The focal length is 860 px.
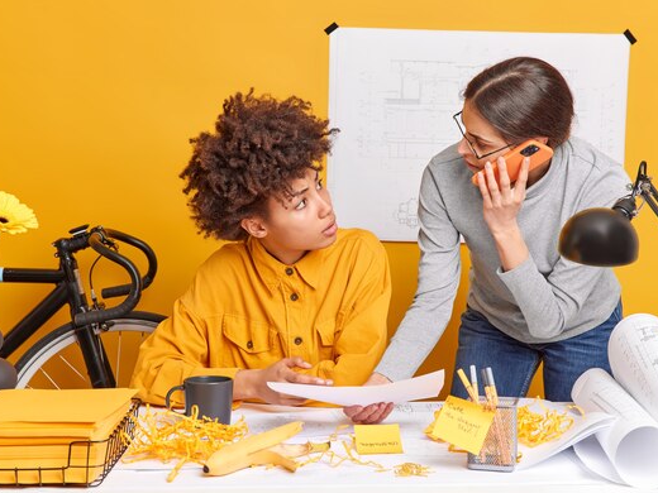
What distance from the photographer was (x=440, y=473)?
1242 mm

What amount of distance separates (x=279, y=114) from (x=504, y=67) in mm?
510

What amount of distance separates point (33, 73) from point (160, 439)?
5.81ft

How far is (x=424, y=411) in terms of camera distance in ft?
5.35

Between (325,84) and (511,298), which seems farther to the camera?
(325,84)

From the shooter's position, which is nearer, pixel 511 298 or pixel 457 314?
pixel 511 298

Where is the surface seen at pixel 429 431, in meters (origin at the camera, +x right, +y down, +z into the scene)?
(0.17, 0.31, 1.45)

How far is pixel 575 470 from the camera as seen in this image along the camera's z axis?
4.13 ft

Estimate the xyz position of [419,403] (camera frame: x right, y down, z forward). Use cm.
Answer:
(18, 31, 168)

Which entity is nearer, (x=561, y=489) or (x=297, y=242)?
(x=561, y=489)

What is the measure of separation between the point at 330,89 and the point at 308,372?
1.14 meters

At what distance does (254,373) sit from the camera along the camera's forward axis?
1.69 metres

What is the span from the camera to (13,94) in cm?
272

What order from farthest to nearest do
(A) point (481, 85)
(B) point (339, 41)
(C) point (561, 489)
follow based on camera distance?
(B) point (339, 41), (A) point (481, 85), (C) point (561, 489)

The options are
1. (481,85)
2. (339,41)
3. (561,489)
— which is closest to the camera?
(561,489)

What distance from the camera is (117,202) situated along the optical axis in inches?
108

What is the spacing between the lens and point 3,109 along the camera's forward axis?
2.72 meters

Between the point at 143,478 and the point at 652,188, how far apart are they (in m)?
0.99

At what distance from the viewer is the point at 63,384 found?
111 inches

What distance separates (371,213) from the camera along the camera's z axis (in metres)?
2.75

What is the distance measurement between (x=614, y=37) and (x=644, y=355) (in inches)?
63.9

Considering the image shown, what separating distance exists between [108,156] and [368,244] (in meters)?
1.10

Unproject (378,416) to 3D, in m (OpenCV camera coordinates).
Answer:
(0.09, 0.30, 1.50)
